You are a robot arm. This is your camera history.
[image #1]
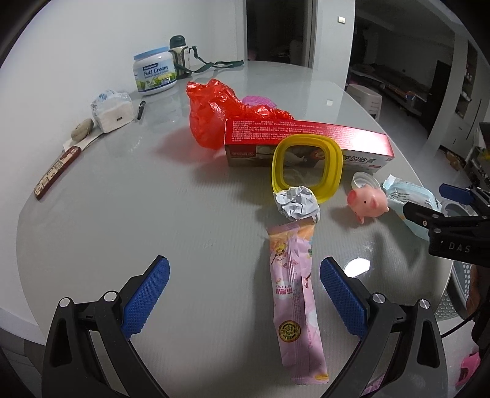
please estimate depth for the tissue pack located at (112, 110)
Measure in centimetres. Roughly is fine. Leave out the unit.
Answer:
30
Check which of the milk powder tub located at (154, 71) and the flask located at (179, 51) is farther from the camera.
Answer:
flask
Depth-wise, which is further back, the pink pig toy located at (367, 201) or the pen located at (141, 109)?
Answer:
pen
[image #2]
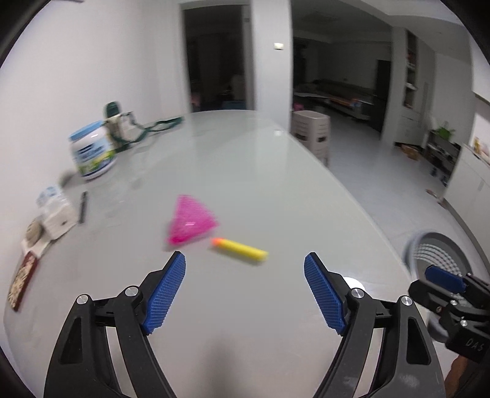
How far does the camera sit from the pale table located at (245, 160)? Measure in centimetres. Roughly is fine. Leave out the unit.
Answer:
45
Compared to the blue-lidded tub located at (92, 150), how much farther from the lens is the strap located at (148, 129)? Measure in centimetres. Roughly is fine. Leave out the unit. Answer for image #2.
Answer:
25
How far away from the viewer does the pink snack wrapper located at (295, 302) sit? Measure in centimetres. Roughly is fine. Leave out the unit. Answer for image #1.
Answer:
11
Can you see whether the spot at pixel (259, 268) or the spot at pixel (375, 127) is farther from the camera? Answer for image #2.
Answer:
spot at pixel (375, 127)
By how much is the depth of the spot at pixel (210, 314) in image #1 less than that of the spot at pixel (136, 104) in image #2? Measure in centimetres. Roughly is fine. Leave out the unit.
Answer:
101
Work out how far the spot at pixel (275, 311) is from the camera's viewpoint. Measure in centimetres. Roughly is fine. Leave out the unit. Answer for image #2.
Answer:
18
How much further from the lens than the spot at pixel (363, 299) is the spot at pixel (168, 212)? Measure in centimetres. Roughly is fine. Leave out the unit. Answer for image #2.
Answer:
25
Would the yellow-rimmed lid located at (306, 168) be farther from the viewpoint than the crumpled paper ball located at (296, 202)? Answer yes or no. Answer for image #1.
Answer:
Yes.
